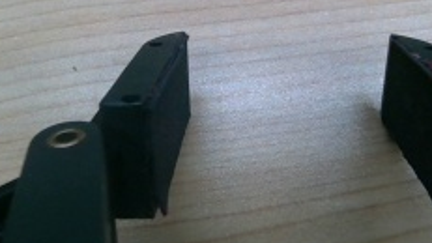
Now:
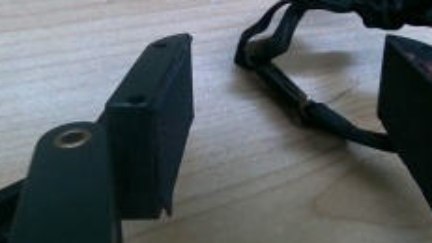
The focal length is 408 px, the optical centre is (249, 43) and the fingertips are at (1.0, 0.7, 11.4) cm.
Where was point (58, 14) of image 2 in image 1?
[275, 5]
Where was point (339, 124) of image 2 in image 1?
out of view
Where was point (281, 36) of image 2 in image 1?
out of view
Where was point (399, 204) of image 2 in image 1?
out of view
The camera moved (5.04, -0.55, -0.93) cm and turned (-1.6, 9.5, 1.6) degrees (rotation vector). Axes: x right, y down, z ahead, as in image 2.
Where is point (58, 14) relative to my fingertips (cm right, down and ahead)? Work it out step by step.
Match in image 1: (275, 5)
Lens distortion: small
Without the rotation = (275, 5) rotated by (1.6, -9.5, -1.6) degrees = (206, -6)
Shift in x = 206 - 58 = 148 px
Pixels from centre = 206 - 249 = -43 px
Depth = (focal length * move right - pixels from centre * move ahead) / shift = (408 * 5.04 - (-43) * (-0.93)) / 148 = (2056.32 - 39.99) / 148 = 2016.33 / 148 = 13.6 cm
Right of the camera = (x - centre x) * depth / focal length = (58 - 249) * 13.6 / 408 = -6.4 cm
Down from the camera = (y - centre y) * depth / focal length = (14 - 43) * 13.6 / 408 = -1.0 cm
Offset = (right, down, depth) - fingertips = (-6.4, -1.0, 13.6) - (1.0, 0.7, 11.4) = (-7.4, -1.7, 2.2) cm
If I closed now, would that point be between the fingertips? no
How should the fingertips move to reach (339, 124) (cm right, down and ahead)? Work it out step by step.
Match in image 1: out of view, so can't triangulate
Depth: about 11.9 cm
Right of the camera = (x - centre x) * depth / focal length = (339 - 249) * 11.9 / 408 = 2.6 cm
Down from the camera = (y - centre y) * depth / focal length = (124 - 43) * 11.9 / 408 = 2.4 cm
Offset = (right, down, depth) - fingertips = (2.6, 2.4, 11.9) - (1.0, 0.7, 11.4) = (1.6, 1.7, 0.5) cm
If I closed now, would that point be between the fingertips? maybe
